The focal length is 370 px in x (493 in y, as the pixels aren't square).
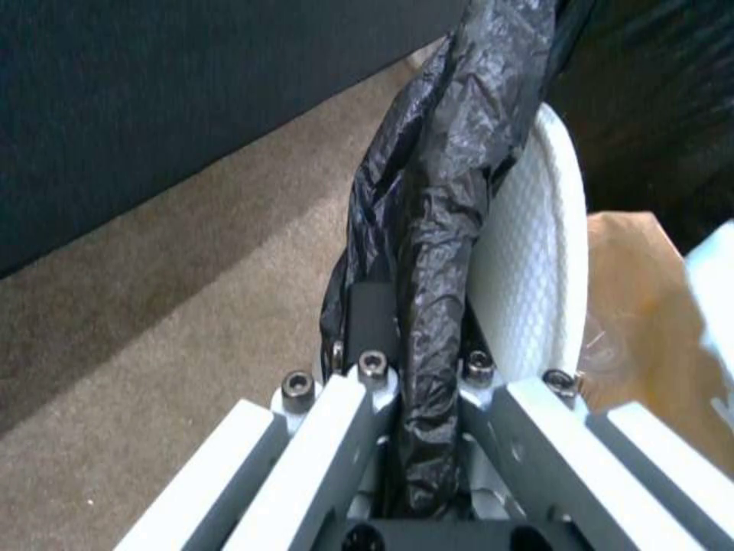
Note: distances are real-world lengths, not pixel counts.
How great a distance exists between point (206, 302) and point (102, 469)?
0.562 feet

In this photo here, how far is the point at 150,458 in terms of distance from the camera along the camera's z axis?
393 millimetres

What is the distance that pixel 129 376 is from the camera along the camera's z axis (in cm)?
41.6

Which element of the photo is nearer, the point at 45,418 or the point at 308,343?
the point at 45,418

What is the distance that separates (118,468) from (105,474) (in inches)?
0.44

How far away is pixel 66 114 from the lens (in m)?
0.212

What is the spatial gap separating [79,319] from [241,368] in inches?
7.15

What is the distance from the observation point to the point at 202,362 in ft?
1.476

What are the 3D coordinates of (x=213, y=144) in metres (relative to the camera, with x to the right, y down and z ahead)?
(-0.128, -0.081, 0.316)

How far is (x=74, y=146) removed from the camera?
0.737ft

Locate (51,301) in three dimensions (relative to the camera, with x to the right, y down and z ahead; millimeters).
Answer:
(-354, 25, 418)

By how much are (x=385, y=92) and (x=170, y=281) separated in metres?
0.496

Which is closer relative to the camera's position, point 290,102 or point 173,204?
point 290,102

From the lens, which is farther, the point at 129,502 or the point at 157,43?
the point at 129,502

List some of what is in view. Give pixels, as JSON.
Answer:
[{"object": "black liner", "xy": [443, 175]}]

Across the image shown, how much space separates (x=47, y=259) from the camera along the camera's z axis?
0.434 metres

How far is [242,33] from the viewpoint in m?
0.276

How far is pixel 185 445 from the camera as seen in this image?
41.0 cm
